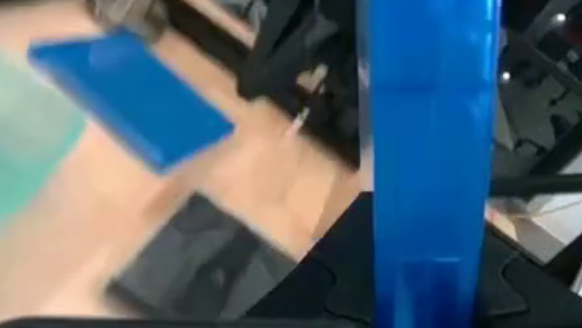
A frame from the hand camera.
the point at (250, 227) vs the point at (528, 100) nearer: point at (250, 227)
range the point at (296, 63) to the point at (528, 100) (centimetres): 380.6
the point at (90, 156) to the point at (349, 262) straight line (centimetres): 42.3
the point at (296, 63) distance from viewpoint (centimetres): 26.5
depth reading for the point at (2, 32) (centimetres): 50.6
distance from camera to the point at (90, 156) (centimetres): 45.6
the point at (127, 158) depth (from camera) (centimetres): 48.2
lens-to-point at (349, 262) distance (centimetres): 7.2
